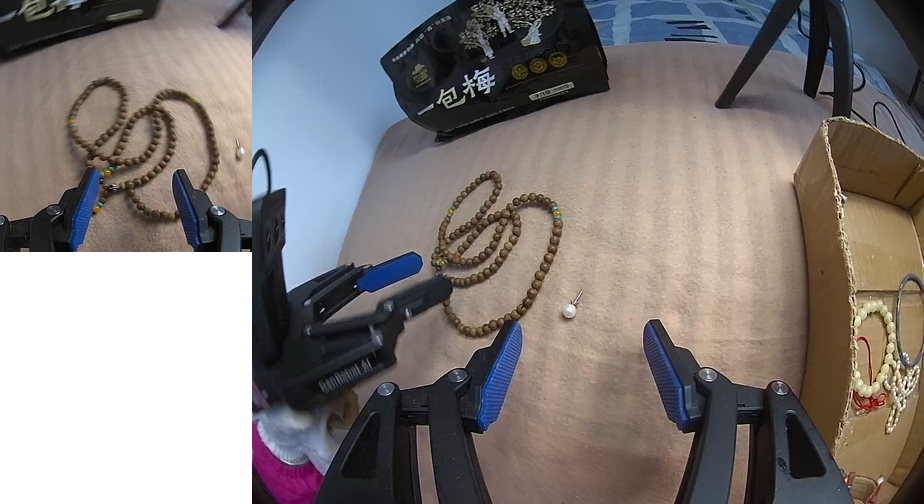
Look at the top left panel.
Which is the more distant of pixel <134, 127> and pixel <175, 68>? Pixel <175, 68>
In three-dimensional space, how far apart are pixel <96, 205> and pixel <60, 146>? 5.7 cm
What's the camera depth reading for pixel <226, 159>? 15.6 cm
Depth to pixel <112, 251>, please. 12.2 cm
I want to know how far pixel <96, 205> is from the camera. 13.6 cm
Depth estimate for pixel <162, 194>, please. 14.3 cm
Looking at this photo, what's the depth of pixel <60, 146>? 15.7 cm
